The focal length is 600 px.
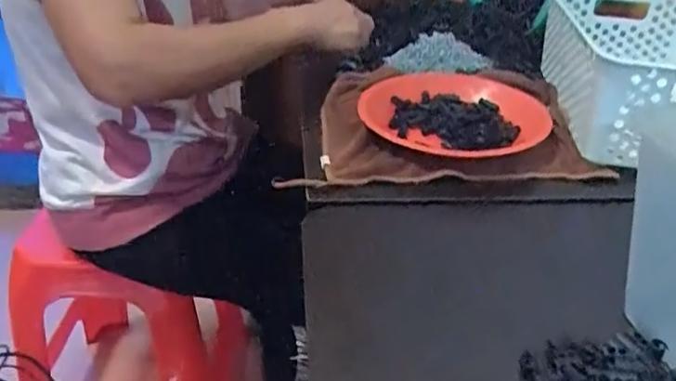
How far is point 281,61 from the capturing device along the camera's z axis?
82.0 cm

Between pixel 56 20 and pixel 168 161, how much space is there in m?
0.397

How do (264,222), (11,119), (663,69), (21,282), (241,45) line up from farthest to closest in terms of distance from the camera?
1. (11,119)
2. (21,282)
3. (264,222)
4. (241,45)
5. (663,69)

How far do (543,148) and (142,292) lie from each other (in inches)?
24.46

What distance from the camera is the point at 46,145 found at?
80.2cm

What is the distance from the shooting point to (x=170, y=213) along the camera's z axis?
828mm

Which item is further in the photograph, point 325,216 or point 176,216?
point 176,216

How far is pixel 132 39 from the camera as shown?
53.3 centimetres

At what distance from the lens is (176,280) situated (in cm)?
86.3

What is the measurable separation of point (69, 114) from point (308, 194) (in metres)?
0.391

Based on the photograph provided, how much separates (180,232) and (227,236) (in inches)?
2.55

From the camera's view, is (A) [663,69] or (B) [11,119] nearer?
(A) [663,69]

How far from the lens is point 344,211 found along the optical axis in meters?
0.541

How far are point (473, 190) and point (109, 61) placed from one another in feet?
1.275

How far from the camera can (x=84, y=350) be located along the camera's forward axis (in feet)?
4.699

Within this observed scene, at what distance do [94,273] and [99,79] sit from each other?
0.338 metres

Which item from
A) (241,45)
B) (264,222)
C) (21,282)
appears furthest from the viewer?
(21,282)

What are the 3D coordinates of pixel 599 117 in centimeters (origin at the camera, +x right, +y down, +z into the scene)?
(24.4, -6.8, 56.2)

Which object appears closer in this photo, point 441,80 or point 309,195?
point 309,195

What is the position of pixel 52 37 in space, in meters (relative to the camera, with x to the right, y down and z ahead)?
(-0.288, -0.154, 0.606)

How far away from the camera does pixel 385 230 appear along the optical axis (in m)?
0.551

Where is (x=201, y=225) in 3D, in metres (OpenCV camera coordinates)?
(-0.188, 0.048, 0.827)

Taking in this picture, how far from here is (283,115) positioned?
3.238 ft
